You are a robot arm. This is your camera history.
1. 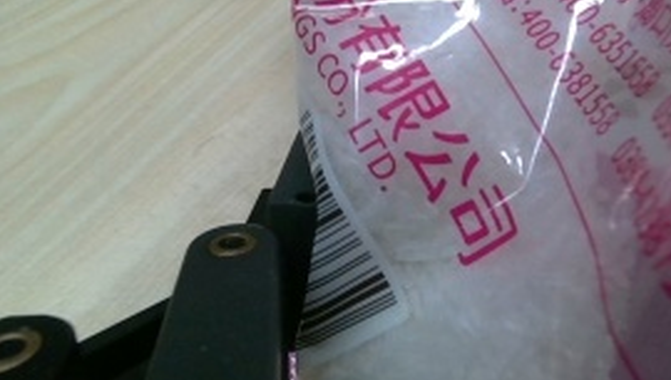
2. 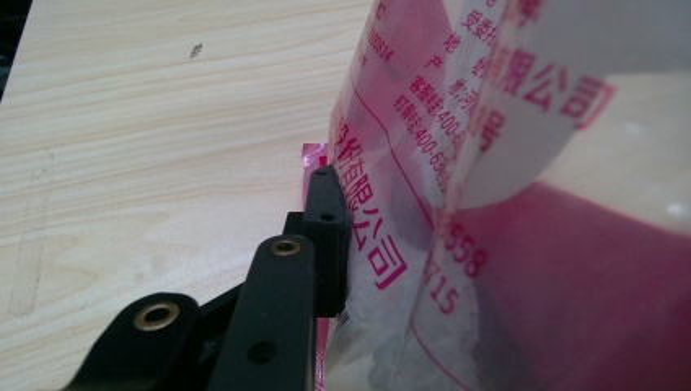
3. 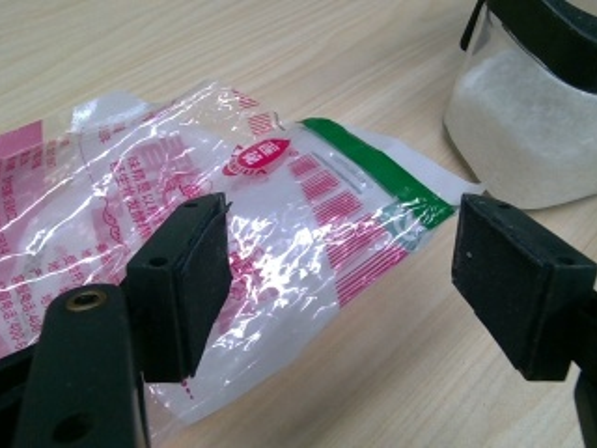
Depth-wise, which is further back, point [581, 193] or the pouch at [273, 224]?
point [581, 193]
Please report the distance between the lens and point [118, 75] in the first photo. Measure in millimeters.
204 mm
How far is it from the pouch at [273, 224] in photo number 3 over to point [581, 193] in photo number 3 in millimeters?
136 mm
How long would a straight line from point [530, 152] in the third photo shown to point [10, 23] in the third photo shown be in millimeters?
321 mm
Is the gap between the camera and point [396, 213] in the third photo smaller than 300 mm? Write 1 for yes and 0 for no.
1
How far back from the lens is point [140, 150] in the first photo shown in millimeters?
188 mm
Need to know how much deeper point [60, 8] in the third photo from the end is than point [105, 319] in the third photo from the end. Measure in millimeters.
61 mm
